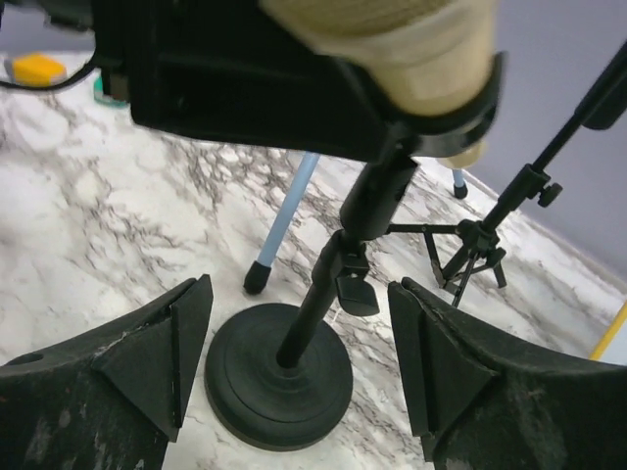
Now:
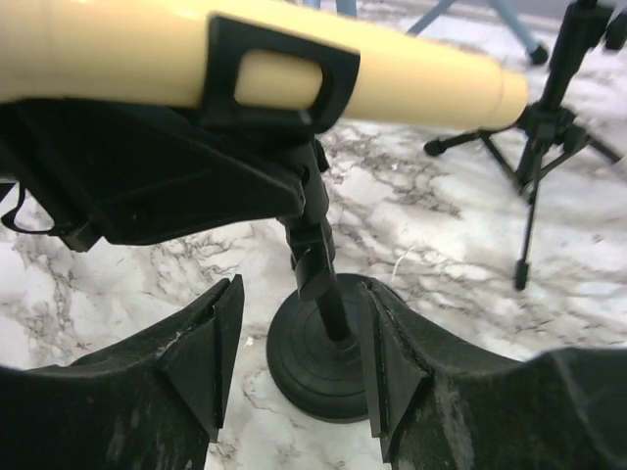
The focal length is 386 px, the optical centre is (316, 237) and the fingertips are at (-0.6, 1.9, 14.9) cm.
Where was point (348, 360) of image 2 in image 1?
[292, 389]
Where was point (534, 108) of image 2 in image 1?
[477, 224]
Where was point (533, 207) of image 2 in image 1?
[458, 298]
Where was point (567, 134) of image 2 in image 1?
[493, 252]
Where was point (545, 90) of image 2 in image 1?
[489, 214]
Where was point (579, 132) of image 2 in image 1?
[501, 254]
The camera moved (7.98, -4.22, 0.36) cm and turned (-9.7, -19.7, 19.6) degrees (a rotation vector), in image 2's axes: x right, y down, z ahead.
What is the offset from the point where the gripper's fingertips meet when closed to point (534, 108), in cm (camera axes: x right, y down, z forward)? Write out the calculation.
Match in image 1: (477, 224)
Lens distortion: small
Without the rotation = (477, 224) rotated by (9.7, 19.7, -19.6) degrees = (643, 50)
Shift in x = 643 - 534 = 109 px
Pixels from centre = 643 - 316 = 327 px
Depth = (focal length · move right - pixels from centre · move ahead) / shift = (386 · 7.98 - 327 · 0.36) / 109 = (3080.28 - 117.72) / 109 = 2962.56 / 109 = 27.2 cm
Right of the camera ≈ 15.6 cm
Down from the camera ≈ -9.3 cm
Offset = (right, down, depth) - fingertips = (15.6, -9.3, 27.2) - (-0.6, 1.9, 14.9) = (16.2, -11.2, 12.3) cm
Between the fingers? no
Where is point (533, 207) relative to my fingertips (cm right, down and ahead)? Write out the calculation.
Match in image 1: (458, 298)
Lens distortion: small
Without the rotation = (458, 298) rotated by (9.7, 19.7, -19.6) degrees = (640, 150)
Shift in x = 640 - 533 = 107 px
Pixels from centre = 640 - 316 = 324 px
Depth = (focal length · move right - pixels from centre · move ahead) / shift = (386 · 7.98 - 324 · 0.36) / 107 = (3080.28 - 116.64) / 107 = 2963.64 / 107 = 27.7 cm
Right of the camera ≈ 15.8 cm
Down from the camera ≈ -2.2 cm
Offset = (right, down, depth) - fingertips = (15.8, -2.2, 27.7) - (-0.6, 1.9, 14.9) = (16.4, -4.1, 12.8) cm
Between the fingers? no
